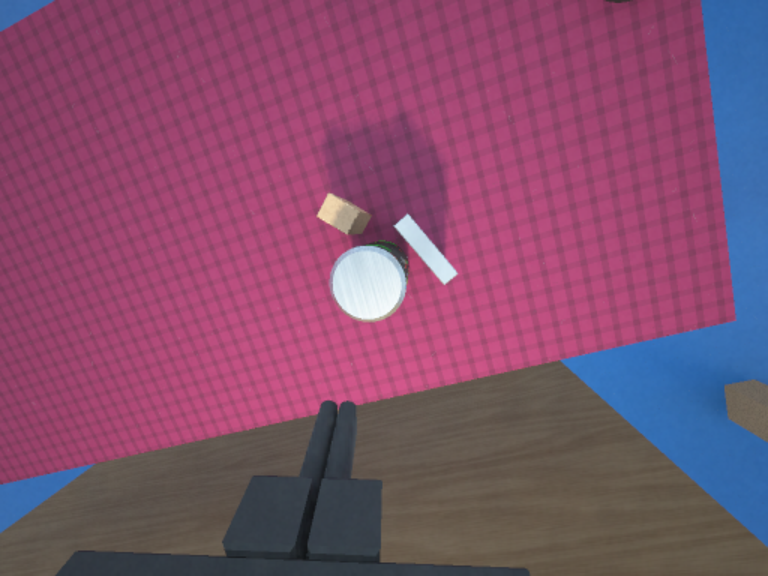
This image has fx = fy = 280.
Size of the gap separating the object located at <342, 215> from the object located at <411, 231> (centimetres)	3.7
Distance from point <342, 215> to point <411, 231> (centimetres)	7.3
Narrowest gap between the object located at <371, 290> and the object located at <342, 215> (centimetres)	1.6
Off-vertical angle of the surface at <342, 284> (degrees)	90
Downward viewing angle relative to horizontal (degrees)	77
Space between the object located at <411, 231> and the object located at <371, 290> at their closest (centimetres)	1.5
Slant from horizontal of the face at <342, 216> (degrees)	0
